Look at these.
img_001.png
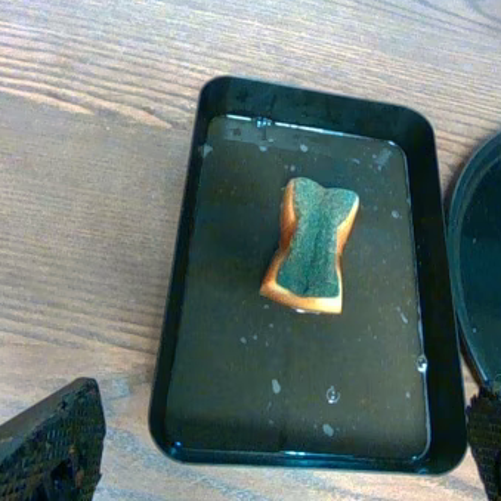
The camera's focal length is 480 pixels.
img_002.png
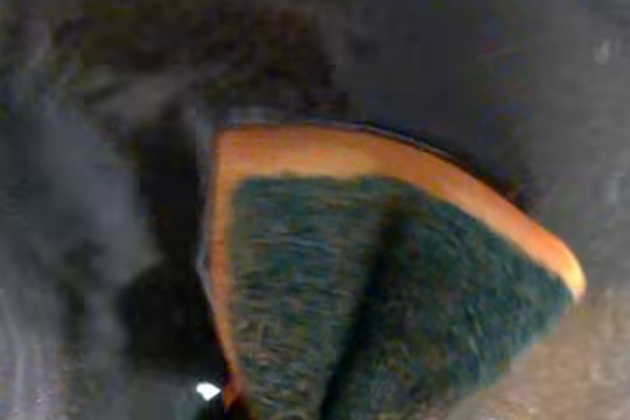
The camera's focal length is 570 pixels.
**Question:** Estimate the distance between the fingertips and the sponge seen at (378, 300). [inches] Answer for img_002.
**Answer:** I estimate 0.9 in.

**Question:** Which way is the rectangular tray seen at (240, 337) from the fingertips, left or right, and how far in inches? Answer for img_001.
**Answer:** About 1.2 in to the left.

